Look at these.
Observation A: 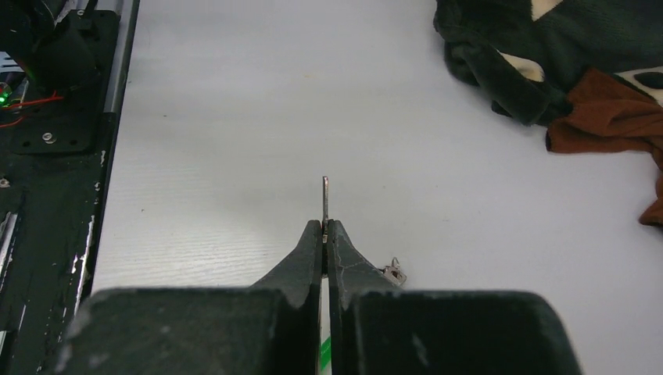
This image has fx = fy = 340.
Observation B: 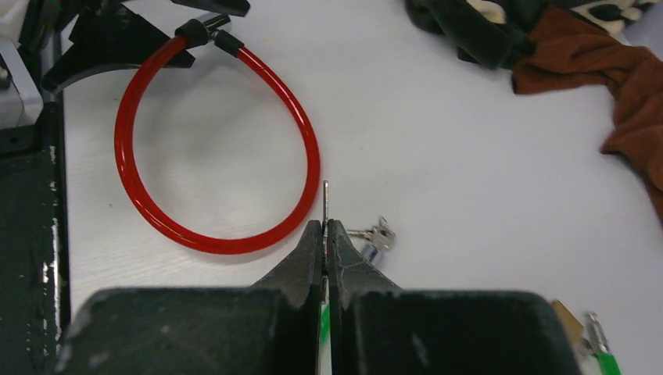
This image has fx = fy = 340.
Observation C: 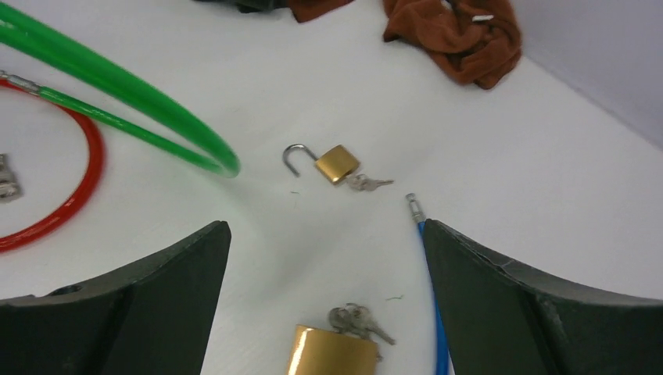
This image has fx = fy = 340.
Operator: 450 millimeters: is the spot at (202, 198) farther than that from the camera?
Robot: no
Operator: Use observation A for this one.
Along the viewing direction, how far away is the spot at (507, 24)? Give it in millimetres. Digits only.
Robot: 383
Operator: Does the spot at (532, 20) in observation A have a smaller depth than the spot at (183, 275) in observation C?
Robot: no
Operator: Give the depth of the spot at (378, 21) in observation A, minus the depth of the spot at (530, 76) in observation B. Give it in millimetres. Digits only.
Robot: 64
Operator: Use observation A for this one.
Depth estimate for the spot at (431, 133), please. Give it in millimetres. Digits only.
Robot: 388
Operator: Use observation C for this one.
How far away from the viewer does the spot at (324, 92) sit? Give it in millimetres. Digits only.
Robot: 404
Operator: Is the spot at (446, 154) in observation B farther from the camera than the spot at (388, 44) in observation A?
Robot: no
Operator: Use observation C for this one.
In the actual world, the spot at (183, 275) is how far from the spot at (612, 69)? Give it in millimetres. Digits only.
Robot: 566
